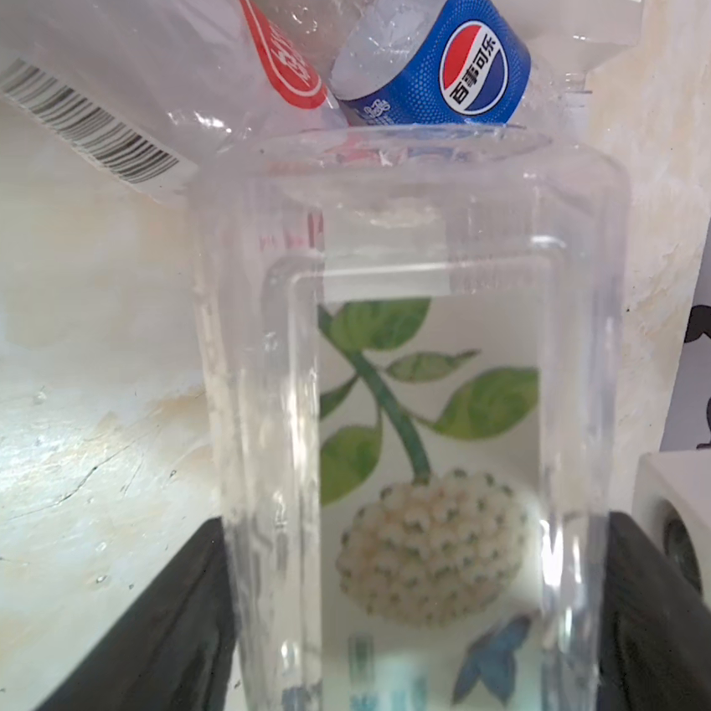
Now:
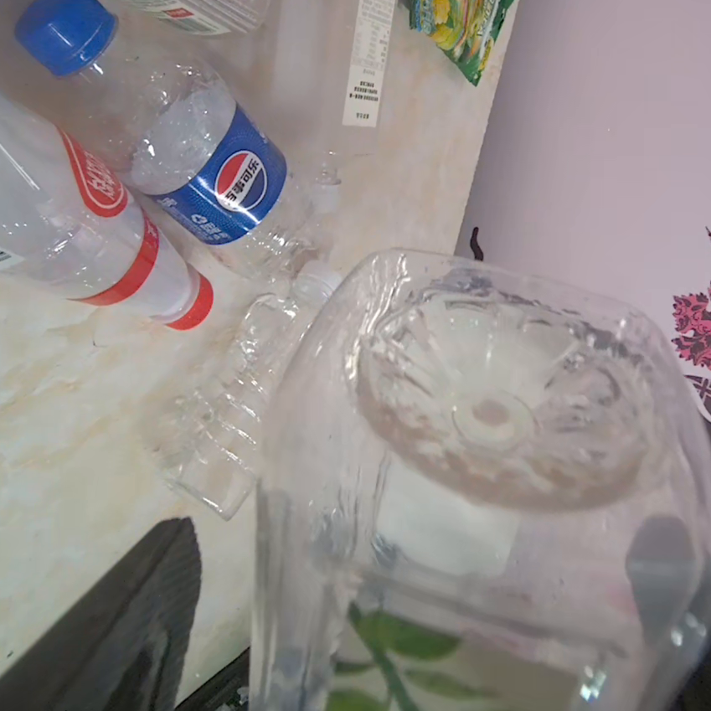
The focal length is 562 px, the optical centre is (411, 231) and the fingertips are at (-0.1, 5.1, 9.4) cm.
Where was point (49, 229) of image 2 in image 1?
[226, 123]
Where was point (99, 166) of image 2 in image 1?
[288, 41]
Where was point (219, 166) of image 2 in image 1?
[444, 43]
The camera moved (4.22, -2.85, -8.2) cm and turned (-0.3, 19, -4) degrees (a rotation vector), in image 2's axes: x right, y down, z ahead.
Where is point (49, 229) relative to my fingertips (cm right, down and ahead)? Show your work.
In image 1: (226, 123)
Lens distortion: small
Without the rotation = (226, 123) rotated by (0.3, -19, 4) degrees = (-6, 77)
Parallax in y = 77 - 229 = -152 px
Pixels from centre = 77 - 231 = -154 px
Depth = (focal length * move down - pixels from centre * move ahead) / parallax = (562 * (-2.85) - (-154) * (-8.2)) / (-152) = (-1601.7 - 1262.8) / (-152) = -2864.5 / (-152) = 18.8 cm
Right of the camera = (x - centre x) * depth / focal length = (49 - 411) * 18.8 / 562 = -12.1 cm
Down from the camera = (y - centre y) * depth / focal length = (229 - 231) * 18.8 / 562 = -0.1 cm
From the fingertips = (right, down, depth) - fingertips = (-12.1, -0.1, 18.8) - (-0.1, 5.1, 9.4) = (-12.0, -5.2, 9.4) cm
Between the fingers? no
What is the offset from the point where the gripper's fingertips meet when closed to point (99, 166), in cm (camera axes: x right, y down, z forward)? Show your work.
In image 1: (288, 41)
Lens distortion: small
Without the rotation = (288, 41) rotated by (0.3, -19, 4) degrees = (85, -5)
Parallax in y = -5 - 166 = -171 px
Pixels from centre = -5 - 231 = -236 px
Depth = (focal length * move down - pixels from centre * move ahead) / parallax = (562 * (-2.85) - (-236) * (-8.2)) / (-171) = (-1601.7 - 1935.2) / (-171) = -3536.9 / (-171) = 20.7 cm
Right of the camera = (x - centre x) * depth / focal length = (99 - 411) * 20.7 / 562 = -11.5 cm
Down from the camera = (y - centre y) * depth / focal length = (166 - 231) * 20.7 / 562 = -2.4 cm
From the fingertips = (right, down, depth) - fingertips = (-11.5, -2.4, 20.7) - (-0.1, 5.1, 9.4) = (-11.4, -7.5, 11.3) cm
Between the fingers? no
